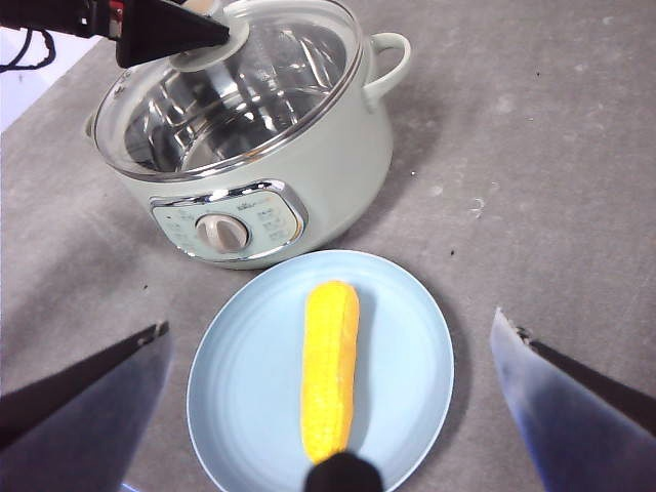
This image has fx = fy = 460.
Operator: Is the x-value of the corn larger than that of the lid in the image?
1: yes
2: no
Robot: 1
Operator: Should a centred tool travel away from or towards the left side of the frame to grab the lid?
1: away from
2: towards
Robot: 2
Operator: If the picture loses rows of pixels from its bottom, does the corn outlast the lid?
1: yes
2: no
Robot: 2
